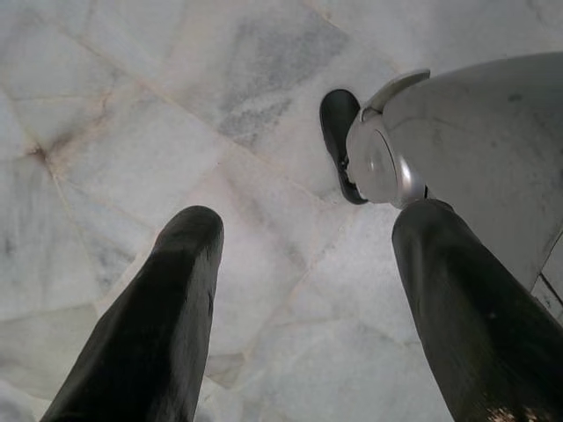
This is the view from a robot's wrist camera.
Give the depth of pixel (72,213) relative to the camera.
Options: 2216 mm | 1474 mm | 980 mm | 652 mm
652 mm
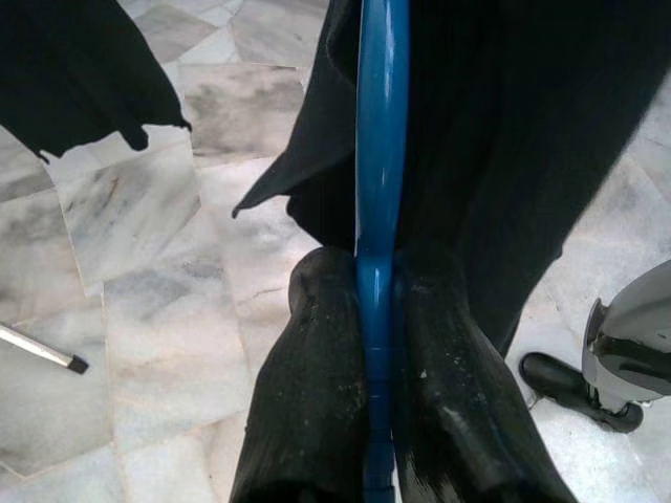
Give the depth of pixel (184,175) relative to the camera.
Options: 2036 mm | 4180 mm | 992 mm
992 mm
